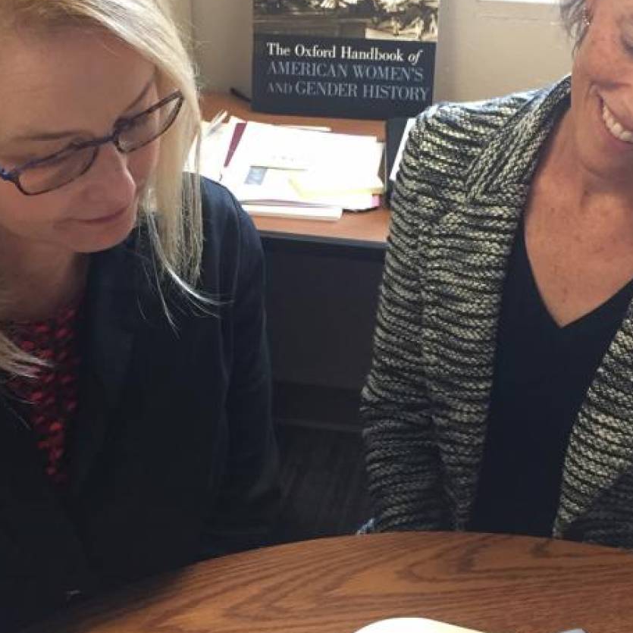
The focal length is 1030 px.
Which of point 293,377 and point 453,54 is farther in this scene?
point 293,377

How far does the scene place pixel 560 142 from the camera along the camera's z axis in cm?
120

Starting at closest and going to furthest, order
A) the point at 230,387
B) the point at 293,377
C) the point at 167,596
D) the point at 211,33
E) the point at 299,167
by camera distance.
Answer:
the point at 167,596
the point at 230,387
the point at 299,167
the point at 211,33
the point at 293,377

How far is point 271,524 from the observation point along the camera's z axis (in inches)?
50.5

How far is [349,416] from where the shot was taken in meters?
2.49

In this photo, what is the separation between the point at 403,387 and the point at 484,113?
349 millimetres

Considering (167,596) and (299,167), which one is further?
(299,167)

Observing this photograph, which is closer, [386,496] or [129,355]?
[129,355]

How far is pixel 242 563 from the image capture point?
102cm

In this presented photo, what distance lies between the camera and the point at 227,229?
1.13m

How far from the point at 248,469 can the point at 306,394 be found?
1.24 metres

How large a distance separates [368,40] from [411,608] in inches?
49.2

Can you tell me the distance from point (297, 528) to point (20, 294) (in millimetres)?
1213

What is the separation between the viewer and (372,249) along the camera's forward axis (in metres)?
1.53

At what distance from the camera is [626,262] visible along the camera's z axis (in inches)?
45.4

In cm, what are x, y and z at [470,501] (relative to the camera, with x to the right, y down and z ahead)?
(19, 23, 127)

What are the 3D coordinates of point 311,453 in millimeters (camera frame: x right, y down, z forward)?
(-12, 318, 2399)

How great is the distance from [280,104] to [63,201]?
3.90 ft

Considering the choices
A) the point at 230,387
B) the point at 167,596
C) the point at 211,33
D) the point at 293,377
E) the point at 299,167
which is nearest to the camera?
the point at 167,596

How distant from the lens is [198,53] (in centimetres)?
213

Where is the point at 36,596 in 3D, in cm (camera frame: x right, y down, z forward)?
(-29, 29, 107)

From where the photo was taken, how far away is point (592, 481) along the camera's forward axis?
1.14 m

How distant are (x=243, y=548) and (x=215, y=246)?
1.29 ft
